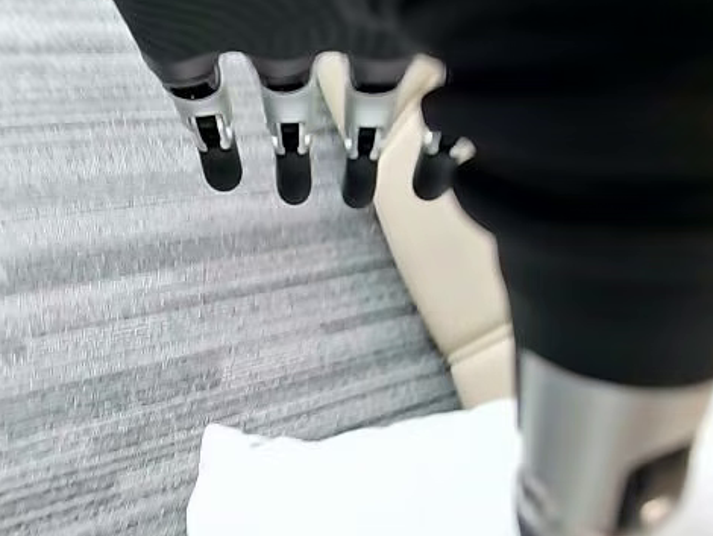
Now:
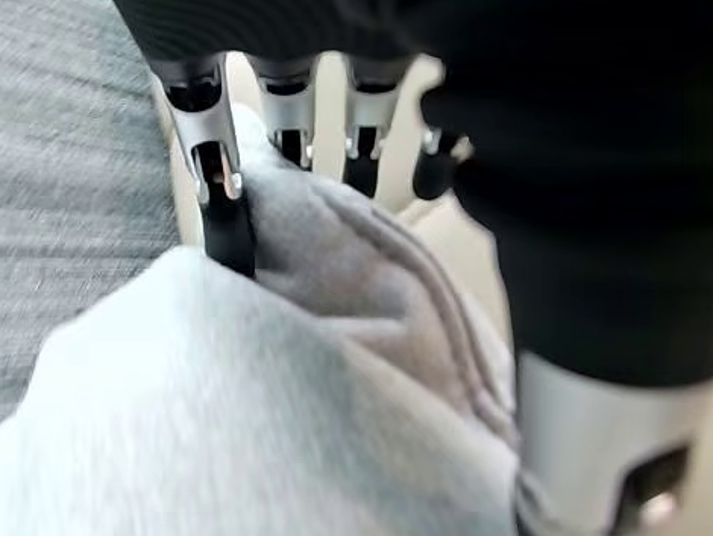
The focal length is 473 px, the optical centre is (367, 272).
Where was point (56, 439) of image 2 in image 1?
hidden
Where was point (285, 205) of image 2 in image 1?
hidden
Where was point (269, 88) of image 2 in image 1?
on the gripper
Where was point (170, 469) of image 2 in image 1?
hidden
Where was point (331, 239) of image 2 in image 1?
hidden
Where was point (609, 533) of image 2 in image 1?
on the gripper
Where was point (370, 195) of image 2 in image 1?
on the gripper
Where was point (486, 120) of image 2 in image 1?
on the gripper
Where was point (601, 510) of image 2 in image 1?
on the gripper
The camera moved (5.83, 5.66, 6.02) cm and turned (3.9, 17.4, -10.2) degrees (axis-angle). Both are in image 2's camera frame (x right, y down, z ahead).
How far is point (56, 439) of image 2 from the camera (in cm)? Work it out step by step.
In image 1: hidden, so can't triangulate
Depth by eye ≈ 10.4 cm
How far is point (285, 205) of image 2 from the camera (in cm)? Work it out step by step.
In image 1: hidden, so can't triangulate
Depth by eye ≈ 12.1 cm
